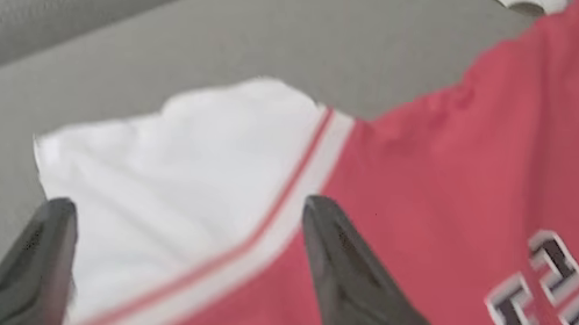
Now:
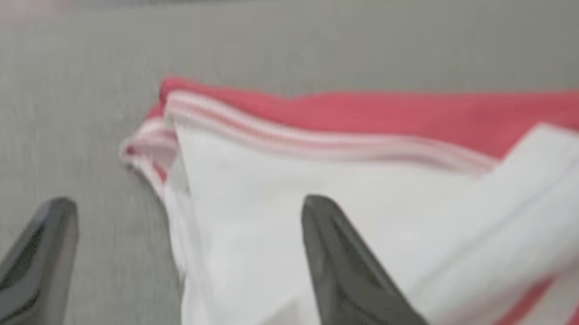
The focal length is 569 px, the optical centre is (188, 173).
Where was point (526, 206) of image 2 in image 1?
hidden
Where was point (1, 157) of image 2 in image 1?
out of view
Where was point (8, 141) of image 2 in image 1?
out of view
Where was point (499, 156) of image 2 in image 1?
hidden
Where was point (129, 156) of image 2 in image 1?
out of view
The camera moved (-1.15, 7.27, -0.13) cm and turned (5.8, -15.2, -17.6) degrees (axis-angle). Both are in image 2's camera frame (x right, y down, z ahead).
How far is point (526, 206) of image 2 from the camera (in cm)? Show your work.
Same point in image 1: hidden, so can't triangulate
Estimated depth ≈ 16.1 cm
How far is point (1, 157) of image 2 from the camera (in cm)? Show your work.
Same point in image 1: out of view, so can't triangulate
Estimated depth ≈ 22.4 cm
